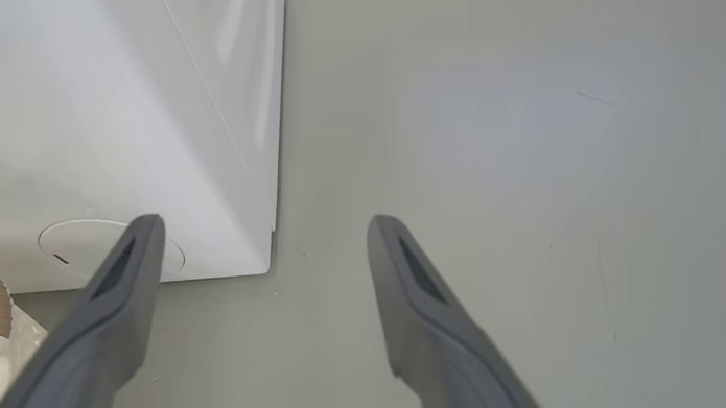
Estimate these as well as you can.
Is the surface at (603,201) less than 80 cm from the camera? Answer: yes
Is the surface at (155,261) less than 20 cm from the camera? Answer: yes
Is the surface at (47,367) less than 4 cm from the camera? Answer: no
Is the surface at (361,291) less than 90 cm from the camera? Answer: yes
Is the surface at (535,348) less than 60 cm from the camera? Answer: yes
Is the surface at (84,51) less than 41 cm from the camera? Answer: yes
